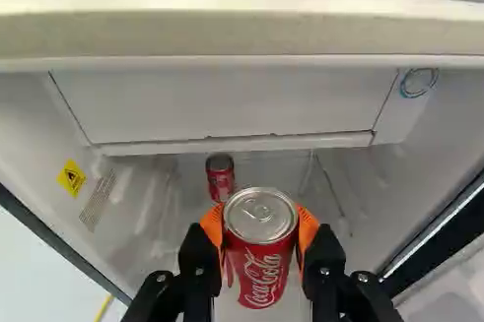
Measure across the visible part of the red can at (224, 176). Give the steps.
Actual span ~ 5.1 cm
Opposite edges: (208, 178), (234, 176)
Apparent span = sqrt((234 - 208)**2 + (178 - 176)**2) = 26 px
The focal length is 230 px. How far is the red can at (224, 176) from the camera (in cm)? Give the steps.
Distance = focal length * actual span / apparent span = 230 * 5.1 / 26 = 45.1 cm
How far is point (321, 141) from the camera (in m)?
0.303
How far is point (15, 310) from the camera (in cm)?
69.1
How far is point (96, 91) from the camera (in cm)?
21.5
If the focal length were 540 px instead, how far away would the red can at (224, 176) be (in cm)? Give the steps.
Distance = focal length * actual span / apparent span = 540 * 5.1 / 26 = 105.9 cm
